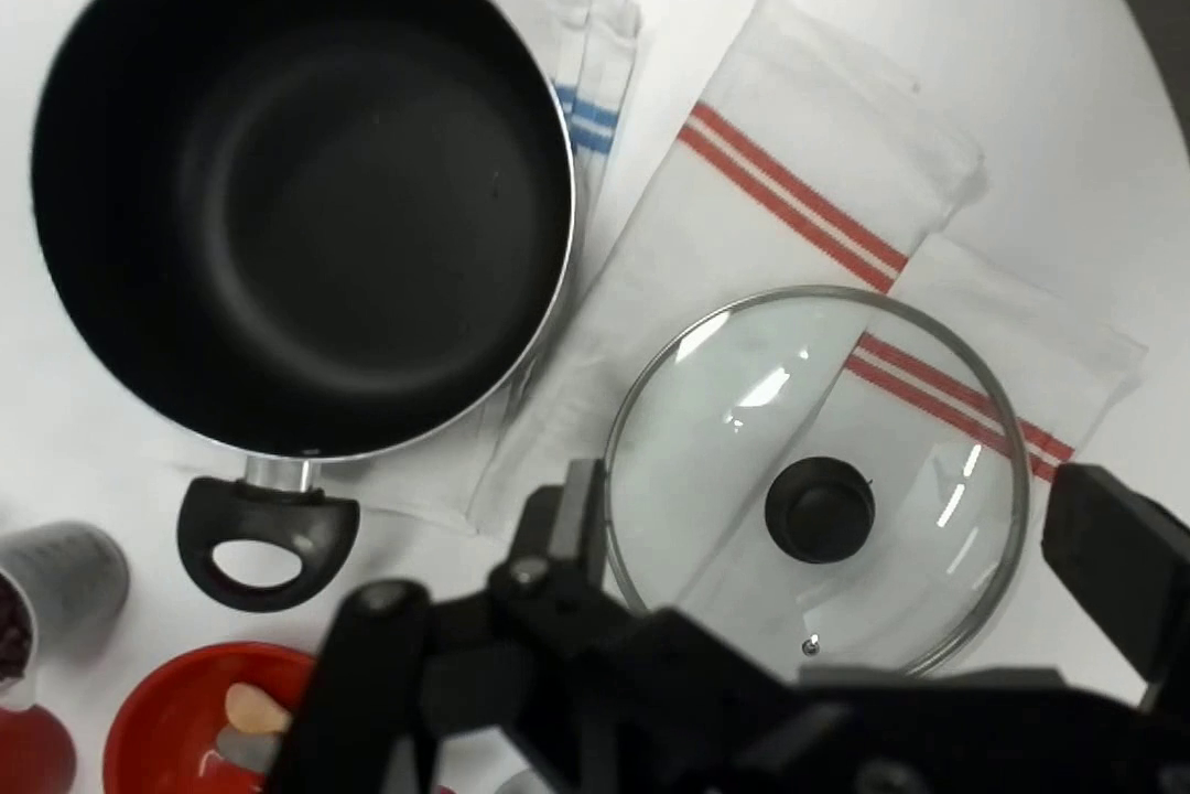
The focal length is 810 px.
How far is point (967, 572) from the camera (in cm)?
48.9
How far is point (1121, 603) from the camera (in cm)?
13.4
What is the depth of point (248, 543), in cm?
48.7
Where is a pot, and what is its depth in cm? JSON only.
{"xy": [304, 202], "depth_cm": 46.4}
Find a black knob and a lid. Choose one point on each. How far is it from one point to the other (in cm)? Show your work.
Black knob: pixel (819, 508), depth ≈ 44.6 cm
Lid: pixel (819, 453), depth ≈ 48.2 cm
Offset across the image ≈ 2.9 cm
Depth offset = 48.2 − 44.6 = 3.6 cm
Distance = √(offset across the image² + depth offset²) = √(2.9² + 3.6²) = 4.6 cm
